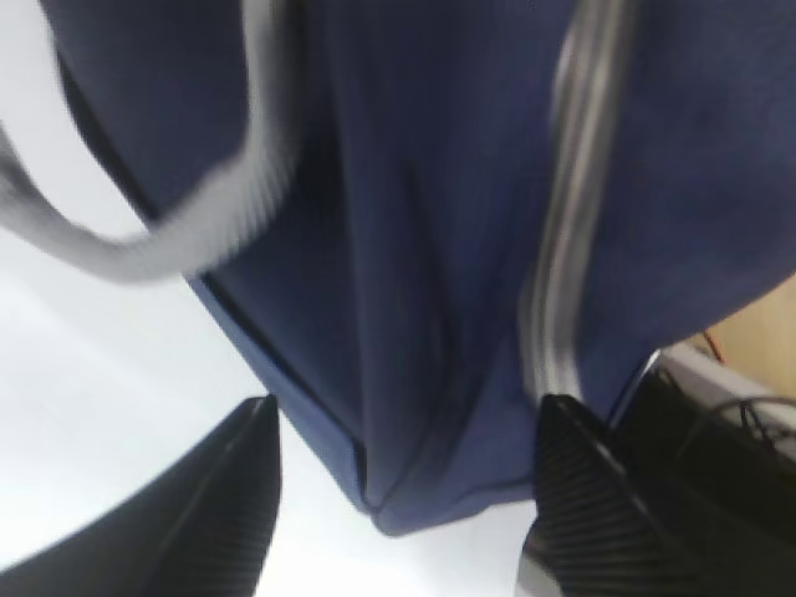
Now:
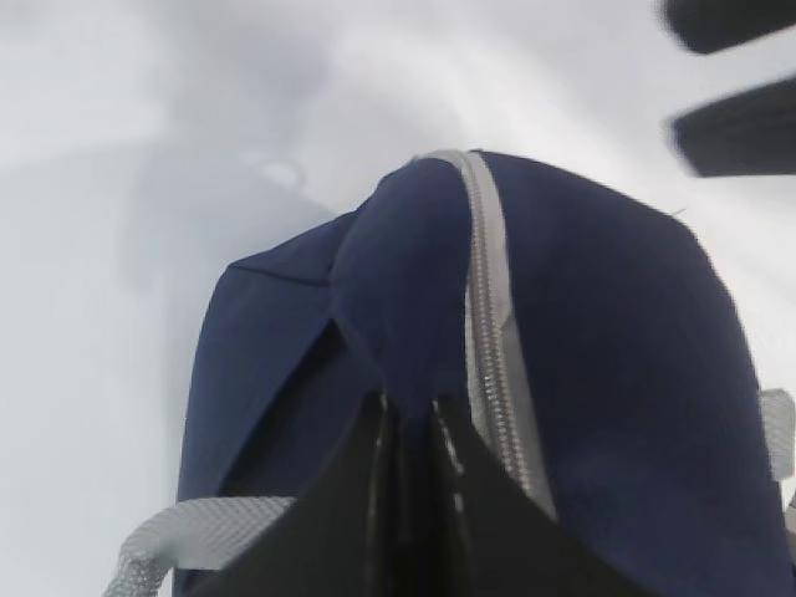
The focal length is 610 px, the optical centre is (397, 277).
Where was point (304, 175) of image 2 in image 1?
out of view
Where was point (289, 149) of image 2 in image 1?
out of view
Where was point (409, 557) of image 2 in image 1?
moved
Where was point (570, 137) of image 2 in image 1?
out of view
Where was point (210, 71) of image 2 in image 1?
out of view
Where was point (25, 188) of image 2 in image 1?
out of view
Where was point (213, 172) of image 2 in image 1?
out of view
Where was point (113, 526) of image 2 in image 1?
[19, 269]
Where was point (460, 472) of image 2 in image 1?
on the gripper
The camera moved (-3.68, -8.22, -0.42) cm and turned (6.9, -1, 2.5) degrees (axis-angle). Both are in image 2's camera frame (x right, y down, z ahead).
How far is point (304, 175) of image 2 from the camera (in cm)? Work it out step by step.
In image 1: out of view, so can't triangulate
Depth ≈ 33.5 cm
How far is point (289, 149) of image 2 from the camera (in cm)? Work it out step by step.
In image 1: out of view, so can't triangulate
Depth ≈ 33.6 cm
